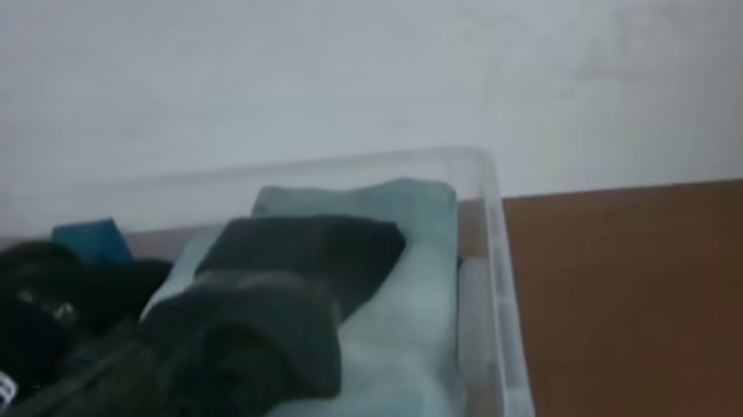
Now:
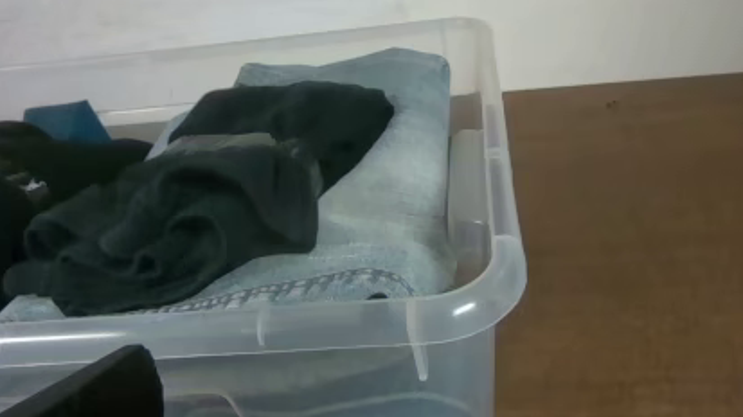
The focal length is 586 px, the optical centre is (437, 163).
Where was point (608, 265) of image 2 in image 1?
[609, 384]
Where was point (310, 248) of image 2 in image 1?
[335, 393]
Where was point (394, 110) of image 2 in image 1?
[406, 242]
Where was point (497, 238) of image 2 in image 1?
[509, 391]
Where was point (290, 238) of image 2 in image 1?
[317, 386]
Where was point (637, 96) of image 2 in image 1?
[631, 205]
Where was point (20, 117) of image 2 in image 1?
[49, 235]
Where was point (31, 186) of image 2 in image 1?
[61, 311]
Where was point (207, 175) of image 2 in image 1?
[244, 327]
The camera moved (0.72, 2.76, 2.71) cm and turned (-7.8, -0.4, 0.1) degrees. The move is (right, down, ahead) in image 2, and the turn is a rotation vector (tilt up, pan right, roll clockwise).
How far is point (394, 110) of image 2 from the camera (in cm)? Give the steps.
Same point in image 1: (406, 242)
Lens distortion: small
Corrected for the turn = (406, 242) rotated by (7.8, 0.4, -0.1) degrees = (410, 162)
Disparity in y = 162 - 110 = 52 px
Pixels from centre = 162 - 163 = -1 px
Depth = (focal length * move down - pixels from centre * move ahead) / disparity = (586 * 2.76 - (-1) * 2.71) / 52 = (1617.36 - (-2.71)) / 52 = 1620.07 / 52 = 31.2 cm
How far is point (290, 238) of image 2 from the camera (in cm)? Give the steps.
Same point in image 1: (317, 386)
Lens distortion: small
Corrected for the turn = (317, 386) rotated by (7.8, 0.4, -0.1) degrees = (326, 299)
Disparity in y = 299 - 238 = 61 px
Pixels from centre = 299 - 163 = 136 px
Depth = (focal length * move down - pixels from centre * move ahead) / disparity = (586 * 2.76 - 136 * 2.71) / 61 = (1617.36 - 368.56) / 61 = 1248.8 / 61 = 20.5 cm
